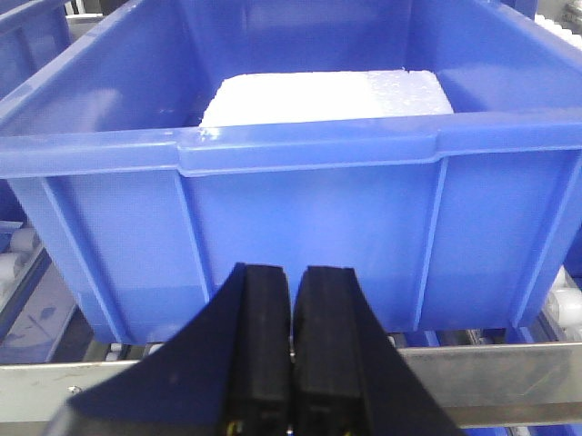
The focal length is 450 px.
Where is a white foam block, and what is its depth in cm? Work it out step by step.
Location: (327, 95)
Opposite edges: (210, 102), (442, 88)
Span in pixels = √((442 - 210)² + (102 - 88)²) = 232 px
Actual span ≈ 25.2 cm
Depth = focal length × actual span / span in pixels = 450 × 25.2 / 232 = 48.9 cm
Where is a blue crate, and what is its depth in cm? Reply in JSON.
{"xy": [300, 173], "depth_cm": 23.6}
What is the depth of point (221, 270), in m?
0.282
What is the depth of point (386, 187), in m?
0.245
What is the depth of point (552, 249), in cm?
27.3
